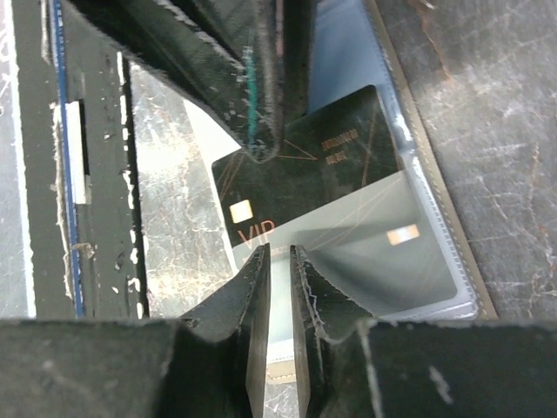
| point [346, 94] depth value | 148 millimeters. |
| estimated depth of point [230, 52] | 114 millimeters. |
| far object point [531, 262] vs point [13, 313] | Point [13, 313]. |
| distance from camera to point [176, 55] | 122 millimeters. |
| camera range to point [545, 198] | 123 millimeters. |
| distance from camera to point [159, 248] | 218 millimeters. |
